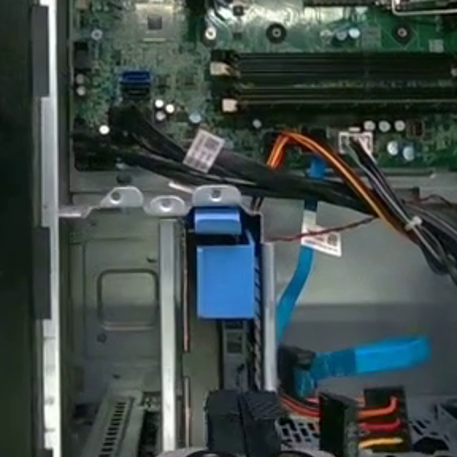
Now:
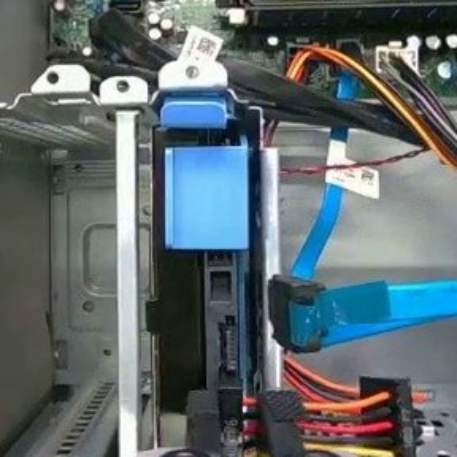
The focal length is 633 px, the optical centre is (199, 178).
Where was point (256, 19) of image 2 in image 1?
[244, 108]
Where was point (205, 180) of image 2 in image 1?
[224, 269]
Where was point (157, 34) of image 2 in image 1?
[162, 116]
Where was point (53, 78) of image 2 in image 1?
[116, 196]
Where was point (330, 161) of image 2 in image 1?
[304, 228]
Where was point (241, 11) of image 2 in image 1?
[233, 102]
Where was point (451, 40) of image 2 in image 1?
[398, 124]
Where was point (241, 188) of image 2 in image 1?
[250, 274]
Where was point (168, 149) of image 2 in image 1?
[199, 248]
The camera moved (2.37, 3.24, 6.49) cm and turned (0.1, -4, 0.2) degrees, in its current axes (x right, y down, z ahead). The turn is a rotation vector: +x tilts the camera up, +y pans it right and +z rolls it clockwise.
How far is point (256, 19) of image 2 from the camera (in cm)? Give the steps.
In image 1: (244, 108)
Lens distortion: small
With the camera's turn undone = (244, 108) rotated by (-0.1, 4, -0.2) degrees = (288, 108)
Parallax in y = 108 − 19 = 89 px
Pixels from centre = 108 − 178 = -70 px
Depth = (focal length × move down − pixels from centre × move ahead) ÷ parallax = (633 × 3.24 − (-70) × 6.49) ÷ 89 = (2050.92 − (-454.3)) ÷ 89 = 2505.22 ÷ 89 = 28.1 cm
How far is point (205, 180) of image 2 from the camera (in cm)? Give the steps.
In image 1: (224, 269)
Lens distortion: small
With the camera's turn undone = (224, 269) rotated by (-0.1, 4, -0.2) degrees = (269, 270)
Parallax in y = 270 − 180 = 90 px
Pixels from centre = 270 − 178 = 92 px
Depth = (focal length × move down − pixels from centre × move ahead) ÷ parallax = (633 × 3.24 − 92 × 6.49) ÷ 90 = (2050.92 − 597.08) ÷ 90 = 1453.84 ÷ 90 = 16.2 cm
